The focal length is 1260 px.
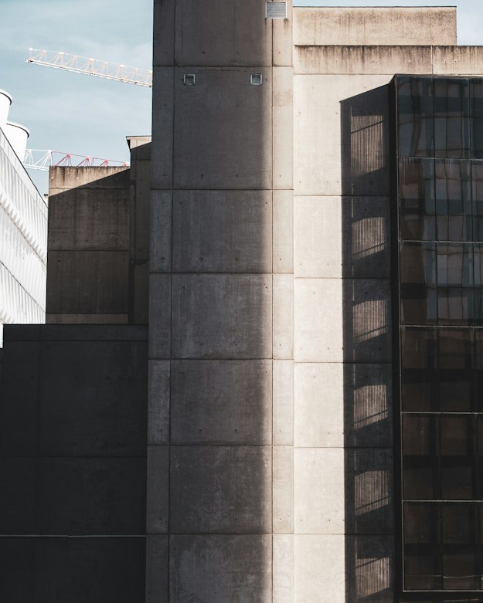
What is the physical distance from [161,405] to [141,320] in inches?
590

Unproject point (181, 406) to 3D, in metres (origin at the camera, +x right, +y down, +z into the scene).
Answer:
(-1.68, 2.97, 35.69)

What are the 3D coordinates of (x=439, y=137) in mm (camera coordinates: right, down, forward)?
(5792, -4821, 36674)

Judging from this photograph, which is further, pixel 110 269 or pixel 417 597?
pixel 110 269

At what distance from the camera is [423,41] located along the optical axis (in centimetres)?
3937

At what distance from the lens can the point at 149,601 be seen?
115 feet

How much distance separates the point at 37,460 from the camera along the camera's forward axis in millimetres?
37809

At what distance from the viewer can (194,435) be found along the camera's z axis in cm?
3553

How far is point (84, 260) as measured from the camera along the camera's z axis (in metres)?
52.5

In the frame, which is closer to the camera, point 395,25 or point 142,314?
point 395,25

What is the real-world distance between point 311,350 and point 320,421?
6.77ft

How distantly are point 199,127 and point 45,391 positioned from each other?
30.2ft

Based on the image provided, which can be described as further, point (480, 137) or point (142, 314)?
point (142, 314)

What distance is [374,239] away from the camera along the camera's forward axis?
121ft

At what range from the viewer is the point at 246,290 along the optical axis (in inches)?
1419

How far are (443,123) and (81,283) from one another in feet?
67.6

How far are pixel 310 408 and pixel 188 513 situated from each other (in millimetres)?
4549

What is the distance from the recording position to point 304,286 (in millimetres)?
36584

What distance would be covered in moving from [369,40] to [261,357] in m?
10.9

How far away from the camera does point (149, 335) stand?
1413 inches

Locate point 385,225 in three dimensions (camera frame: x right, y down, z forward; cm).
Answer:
(422, -222, 3681)
